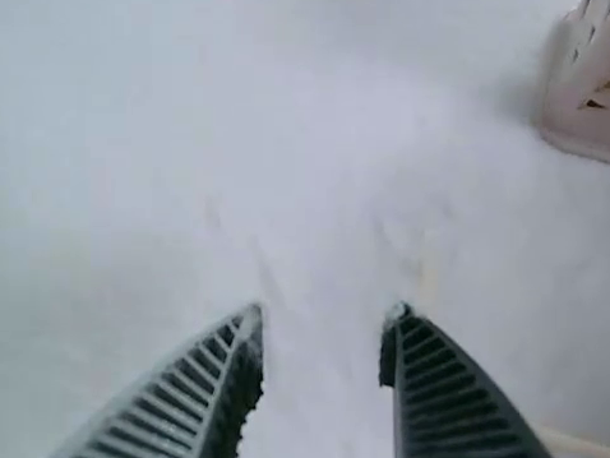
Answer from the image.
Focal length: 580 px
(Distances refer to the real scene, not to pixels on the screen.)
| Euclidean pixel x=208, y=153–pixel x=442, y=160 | 8.9 cm |
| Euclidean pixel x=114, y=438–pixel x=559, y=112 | 18.4 cm |
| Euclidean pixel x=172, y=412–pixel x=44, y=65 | 18.2 cm |
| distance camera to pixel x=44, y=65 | 23.0 cm |
